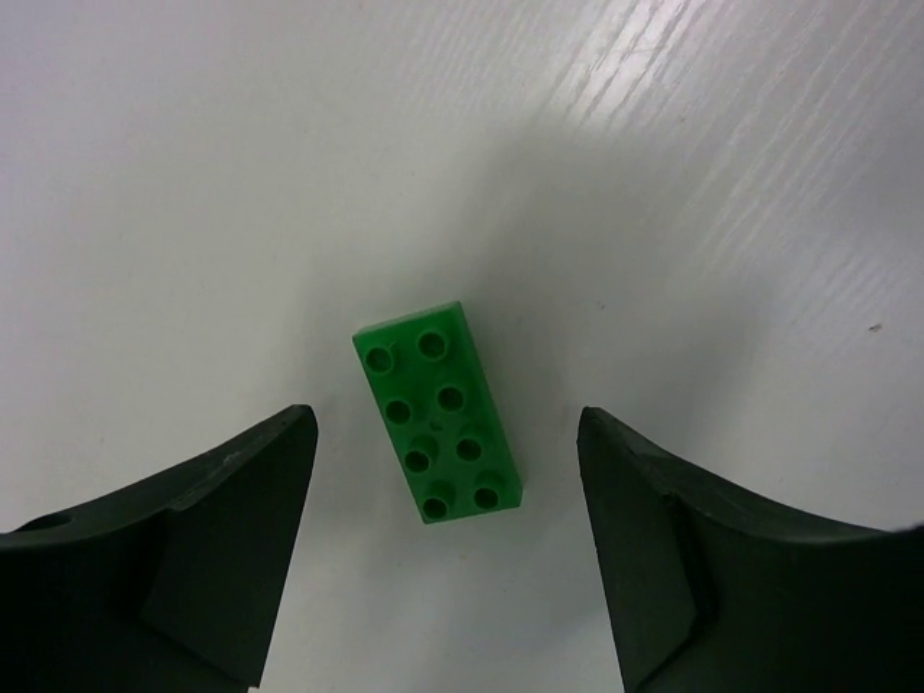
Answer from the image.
Estimate the left/right move needed to align the gripper with the blocky green lego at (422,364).
Answer:
0.6 centimeters to the left.
How far is the blocky green lego in front of your fingers, counting only the gripper's forward direction?
Answer:
1.4 centimeters.
